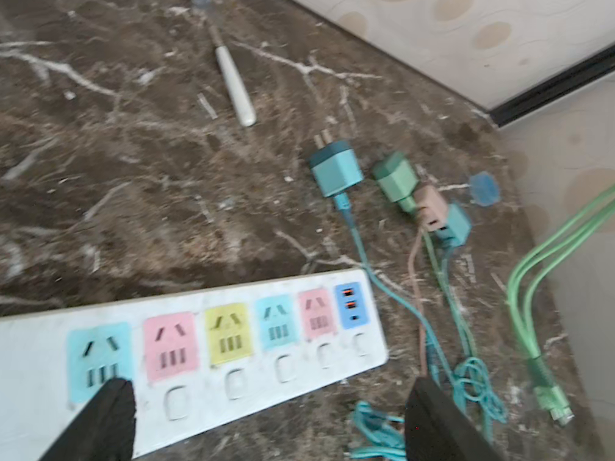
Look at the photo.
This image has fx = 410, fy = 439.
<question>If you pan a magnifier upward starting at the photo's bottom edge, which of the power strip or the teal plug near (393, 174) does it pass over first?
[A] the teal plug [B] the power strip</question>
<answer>[B]</answer>
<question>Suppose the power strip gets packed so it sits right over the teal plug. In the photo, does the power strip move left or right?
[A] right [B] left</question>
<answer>[A]</answer>
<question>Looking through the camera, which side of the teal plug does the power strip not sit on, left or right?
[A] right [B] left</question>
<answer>[A]</answer>
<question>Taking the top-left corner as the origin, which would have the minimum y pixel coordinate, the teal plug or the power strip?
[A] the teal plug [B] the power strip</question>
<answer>[A]</answer>
